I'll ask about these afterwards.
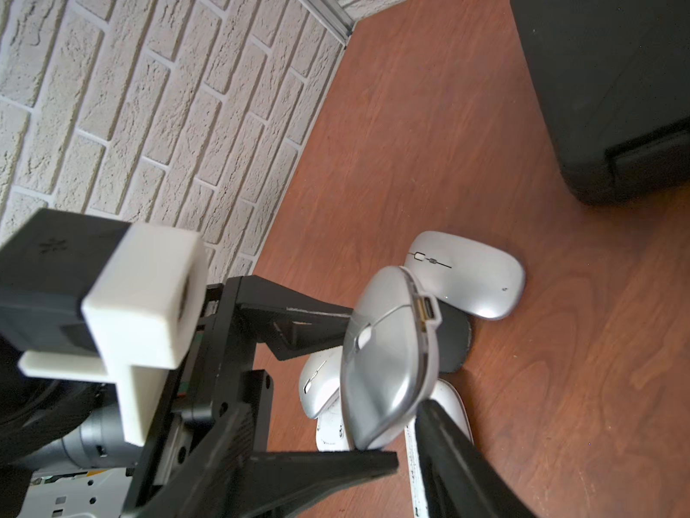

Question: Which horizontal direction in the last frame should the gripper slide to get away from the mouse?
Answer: left

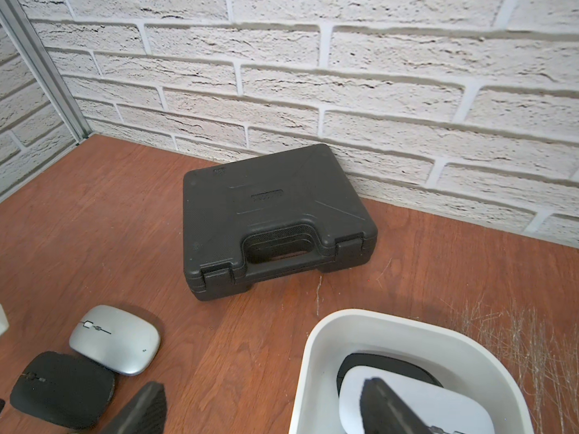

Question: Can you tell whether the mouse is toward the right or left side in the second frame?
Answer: left

